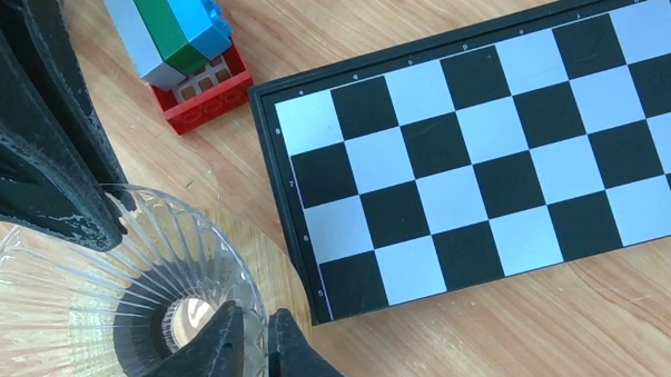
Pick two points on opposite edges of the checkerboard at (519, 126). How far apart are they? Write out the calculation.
True size ≈ 15.5 cm
Edges: (493, 22), (554, 264)
Apparent size = √((554 − 493)² + (264 − 22)²) = 250 px
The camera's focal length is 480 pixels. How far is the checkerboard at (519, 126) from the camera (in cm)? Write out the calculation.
Depth = focal length × true size ÷ apparent size = 480 × 15.5 ÷ 250 = 29.8 cm
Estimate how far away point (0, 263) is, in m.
0.162
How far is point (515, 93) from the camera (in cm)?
29.4
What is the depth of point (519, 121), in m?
0.292
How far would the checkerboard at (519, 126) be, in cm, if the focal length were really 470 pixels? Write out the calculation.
Depth = focal length × true size ÷ apparent size = 470 × 15.5 ÷ 250 = 29.1 cm
